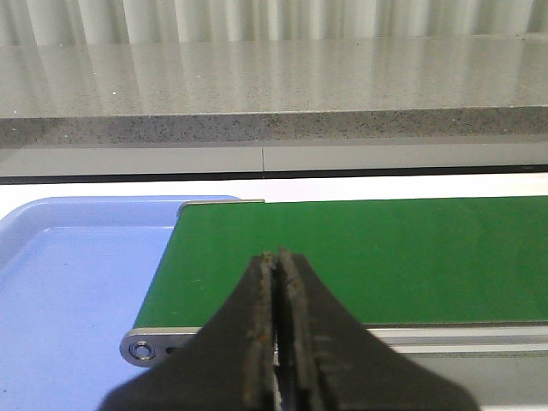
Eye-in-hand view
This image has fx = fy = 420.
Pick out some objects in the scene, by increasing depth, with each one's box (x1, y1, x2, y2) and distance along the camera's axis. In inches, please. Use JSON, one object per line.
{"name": "green board", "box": [134, 197, 548, 328], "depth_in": 11.8}
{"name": "blue plastic tray", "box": [0, 196, 234, 411], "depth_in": 16.0}
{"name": "gray stone slab", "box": [0, 107, 548, 148], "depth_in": 21.1}

